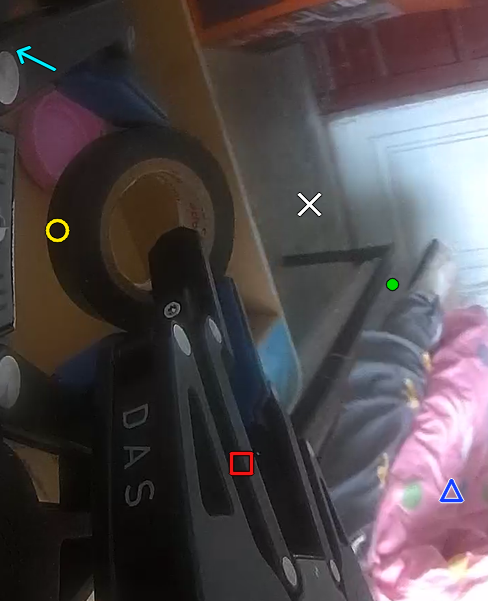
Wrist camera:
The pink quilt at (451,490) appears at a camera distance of 86 cm.
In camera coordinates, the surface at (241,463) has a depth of 9 cm.
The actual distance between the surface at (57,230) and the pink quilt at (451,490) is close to 92 cm.
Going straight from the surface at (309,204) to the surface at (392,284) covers 70 cm.
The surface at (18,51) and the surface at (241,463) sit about 7 cm from each other.
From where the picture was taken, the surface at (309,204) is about 182 cm away.
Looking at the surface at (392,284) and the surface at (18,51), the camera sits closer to the surface at (18,51).
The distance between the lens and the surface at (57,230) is 13 cm.
